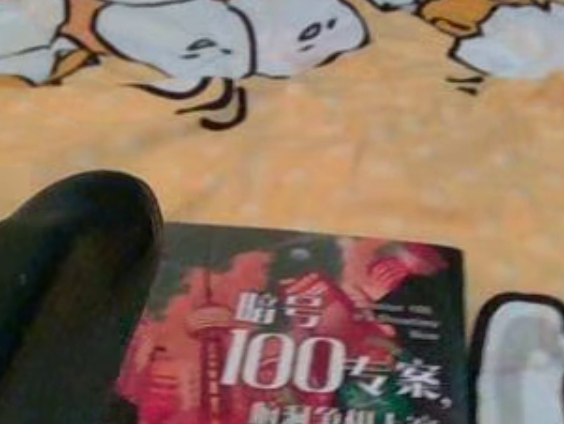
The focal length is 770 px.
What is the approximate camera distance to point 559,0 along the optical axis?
600mm

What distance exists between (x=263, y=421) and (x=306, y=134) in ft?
0.580

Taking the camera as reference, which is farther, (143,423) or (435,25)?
(435,25)

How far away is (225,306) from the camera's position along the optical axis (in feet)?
0.971

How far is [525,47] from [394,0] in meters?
0.116

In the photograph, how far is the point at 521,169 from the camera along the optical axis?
0.378 meters

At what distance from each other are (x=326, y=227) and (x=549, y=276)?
9.8 cm

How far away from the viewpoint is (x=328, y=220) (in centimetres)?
34.1

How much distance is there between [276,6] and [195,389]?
0.380 meters

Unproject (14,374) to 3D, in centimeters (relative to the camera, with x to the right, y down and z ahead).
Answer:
(-2.2, 1.3, 6.6)

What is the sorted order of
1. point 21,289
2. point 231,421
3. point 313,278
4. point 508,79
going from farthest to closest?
point 508,79 → point 313,278 → point 231,421 → point 21,289

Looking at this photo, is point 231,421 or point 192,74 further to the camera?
point 192,74

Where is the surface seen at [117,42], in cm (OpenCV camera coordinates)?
(-11.6, -12.0, 53.5)

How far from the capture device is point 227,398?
267 mm

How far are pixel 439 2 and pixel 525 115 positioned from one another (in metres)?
0.203

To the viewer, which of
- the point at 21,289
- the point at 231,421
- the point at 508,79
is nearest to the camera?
the point at 21,289

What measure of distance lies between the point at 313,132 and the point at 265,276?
11.7 centimetres

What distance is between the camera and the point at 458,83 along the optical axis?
0.440 meters

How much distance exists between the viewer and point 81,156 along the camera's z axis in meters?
0.372

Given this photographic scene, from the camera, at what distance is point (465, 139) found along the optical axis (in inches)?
15.58

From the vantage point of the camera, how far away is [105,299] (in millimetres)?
87

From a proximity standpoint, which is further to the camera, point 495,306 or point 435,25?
point 435,25

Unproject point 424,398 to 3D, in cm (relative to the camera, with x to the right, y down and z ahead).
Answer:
(4.9, 6.4, 26.4)
